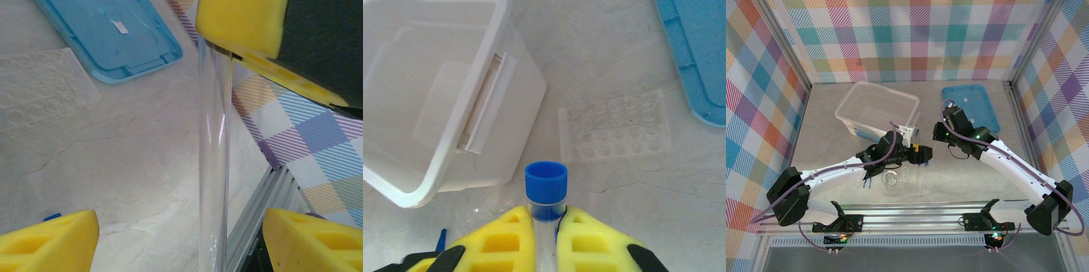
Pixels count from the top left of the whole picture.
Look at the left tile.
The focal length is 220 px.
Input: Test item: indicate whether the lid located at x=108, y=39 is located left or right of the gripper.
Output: Left.
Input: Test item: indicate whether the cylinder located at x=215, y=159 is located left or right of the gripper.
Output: Right.
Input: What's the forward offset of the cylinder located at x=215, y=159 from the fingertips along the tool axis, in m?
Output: 0.020 m.
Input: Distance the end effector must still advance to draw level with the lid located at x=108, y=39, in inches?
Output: 13.1 in.
